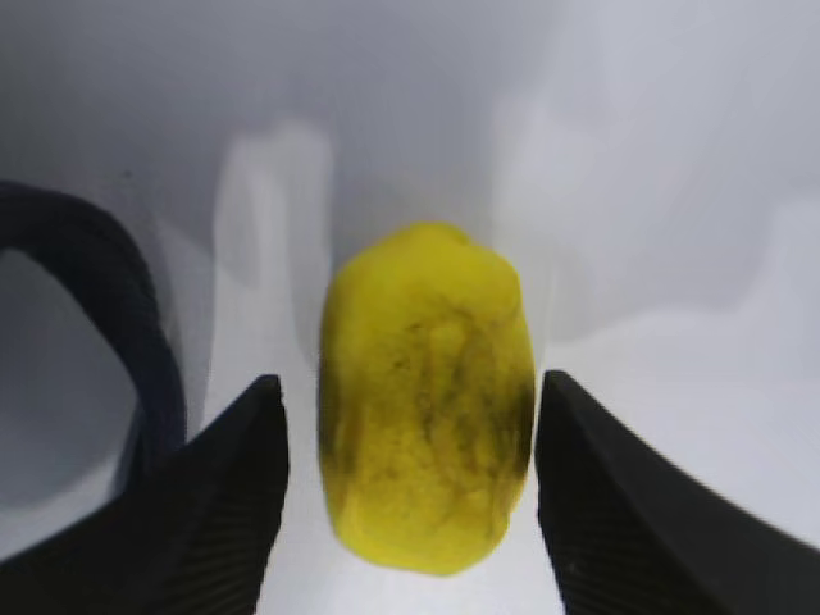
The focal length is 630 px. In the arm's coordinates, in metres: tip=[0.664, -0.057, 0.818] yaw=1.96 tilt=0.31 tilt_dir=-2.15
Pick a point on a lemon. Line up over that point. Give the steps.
Lemon: pixel (427, 397)
Going straight down, the gripper lands at: (406, 417)
Error right in the image ≈ 0.005 m
Error up in the image ≈ 0.008 m
Image right, in the arm's axes = (cos(yaw), sin(yaw)) = (cos(1.96), sin(1.96)) = (-0.379, 0.925)
Image up, in the arm's axes = (-sin(yaw), cos(yaw)) = (-0.925, -0.379)
Move = error right × image right + error up × image up = 0.005 × (-0.379, 0.925) + 0.008 × (-0.925, -0.379) = (-0.009, 0.002) m
Target = tip + move = (0.664, -0.057) + (-0.009, 0.002) = (0.655, -0.055) m
Distance to move = √((-0.009)² + 0.002²) = 0.009 m
Already lined up (within 0.02 m)? 0.009 < 0.02, so yes
